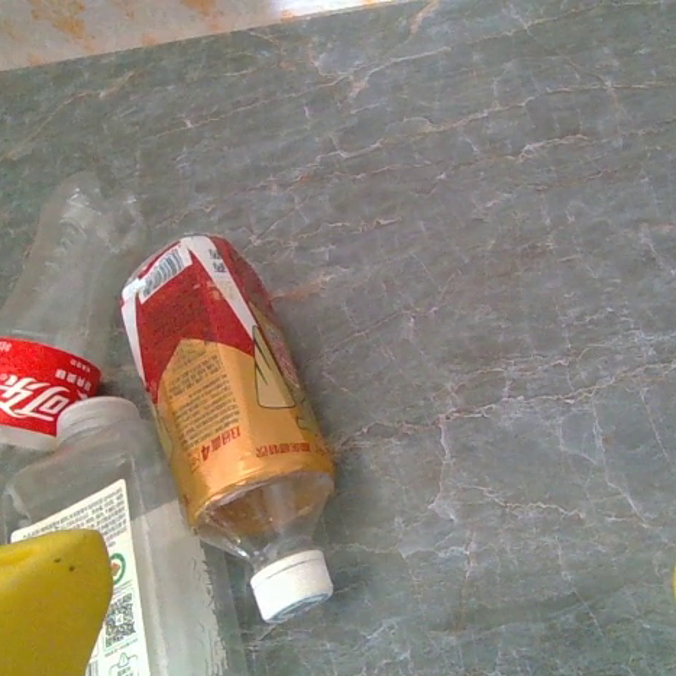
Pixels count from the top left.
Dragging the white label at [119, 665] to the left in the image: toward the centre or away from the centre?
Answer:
away from the centre
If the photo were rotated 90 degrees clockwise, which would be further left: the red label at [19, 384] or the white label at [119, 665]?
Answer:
the white label
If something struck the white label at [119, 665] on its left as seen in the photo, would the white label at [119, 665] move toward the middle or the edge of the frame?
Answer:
the middle
